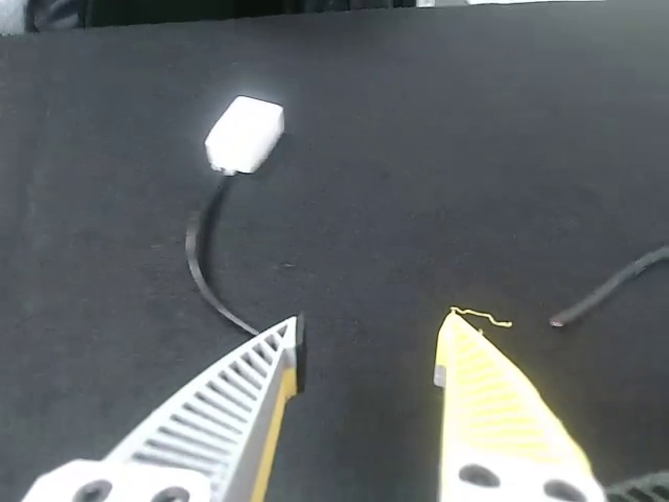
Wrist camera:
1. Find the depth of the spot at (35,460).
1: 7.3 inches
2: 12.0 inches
1
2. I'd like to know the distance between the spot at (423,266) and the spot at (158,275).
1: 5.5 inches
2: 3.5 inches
1
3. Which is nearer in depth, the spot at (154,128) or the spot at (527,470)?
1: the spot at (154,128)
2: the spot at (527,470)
2
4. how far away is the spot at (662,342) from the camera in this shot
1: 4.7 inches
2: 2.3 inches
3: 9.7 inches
3
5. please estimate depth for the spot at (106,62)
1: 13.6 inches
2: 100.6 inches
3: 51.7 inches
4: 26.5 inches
1
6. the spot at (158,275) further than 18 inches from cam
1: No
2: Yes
1
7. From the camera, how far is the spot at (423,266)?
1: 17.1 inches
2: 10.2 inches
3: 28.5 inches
2
